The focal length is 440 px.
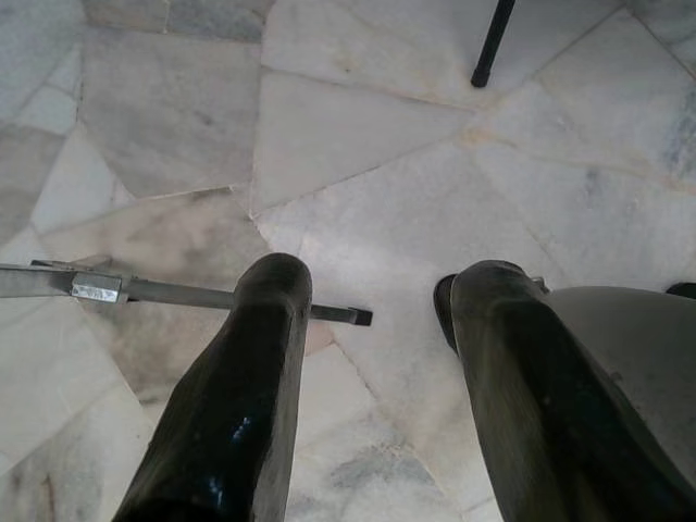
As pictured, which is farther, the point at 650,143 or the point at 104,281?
the point at 650,143

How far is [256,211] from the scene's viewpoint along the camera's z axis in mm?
635

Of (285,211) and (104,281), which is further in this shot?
(285,211)

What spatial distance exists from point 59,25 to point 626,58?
33.83 inches

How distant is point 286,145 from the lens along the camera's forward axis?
0.636 metres

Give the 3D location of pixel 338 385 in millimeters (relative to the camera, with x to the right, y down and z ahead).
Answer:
(-12, 165, 608)

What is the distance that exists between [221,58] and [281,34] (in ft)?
0.321

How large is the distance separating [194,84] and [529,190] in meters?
0.518

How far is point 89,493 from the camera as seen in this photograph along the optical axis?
0.637 metres

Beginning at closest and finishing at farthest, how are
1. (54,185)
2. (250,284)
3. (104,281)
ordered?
(250,284) → (104,281) → (54,185)

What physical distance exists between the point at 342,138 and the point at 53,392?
57.3 cm

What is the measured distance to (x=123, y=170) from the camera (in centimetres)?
66.2

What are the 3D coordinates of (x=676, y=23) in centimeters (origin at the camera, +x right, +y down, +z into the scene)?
(45.3, -33.7, 59.1)

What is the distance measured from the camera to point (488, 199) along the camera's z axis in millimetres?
602

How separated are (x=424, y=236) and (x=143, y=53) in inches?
20.43

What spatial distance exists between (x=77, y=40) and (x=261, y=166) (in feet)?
1.224

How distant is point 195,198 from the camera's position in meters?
0.646

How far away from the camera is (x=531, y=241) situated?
59.4cm

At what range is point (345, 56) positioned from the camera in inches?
25.00

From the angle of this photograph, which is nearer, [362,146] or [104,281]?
[104,281]

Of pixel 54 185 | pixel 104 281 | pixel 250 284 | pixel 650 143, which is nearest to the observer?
pixel 250 284

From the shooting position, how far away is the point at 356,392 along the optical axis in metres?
0.606

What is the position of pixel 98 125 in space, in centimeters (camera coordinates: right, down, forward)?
(-38.8, -22.2, 67.0)
